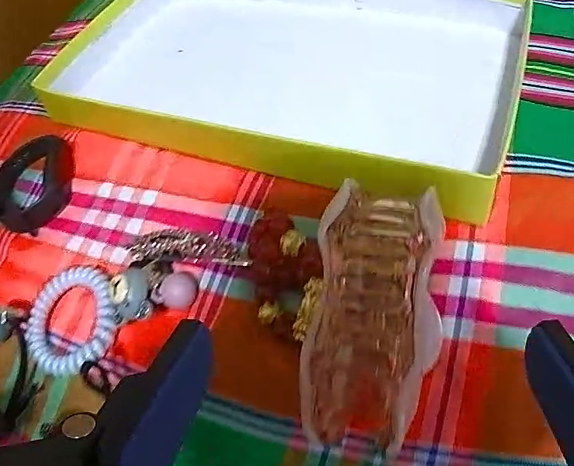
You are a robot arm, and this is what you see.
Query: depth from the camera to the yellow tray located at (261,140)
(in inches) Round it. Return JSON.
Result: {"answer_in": 8}
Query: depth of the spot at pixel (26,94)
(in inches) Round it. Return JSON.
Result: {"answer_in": 13}
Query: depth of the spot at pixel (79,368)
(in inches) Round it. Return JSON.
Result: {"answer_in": 7}
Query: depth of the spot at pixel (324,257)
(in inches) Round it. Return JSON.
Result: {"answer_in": 6}
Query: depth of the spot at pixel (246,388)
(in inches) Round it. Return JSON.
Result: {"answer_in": 7}
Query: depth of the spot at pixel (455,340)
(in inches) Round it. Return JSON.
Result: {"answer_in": 7}
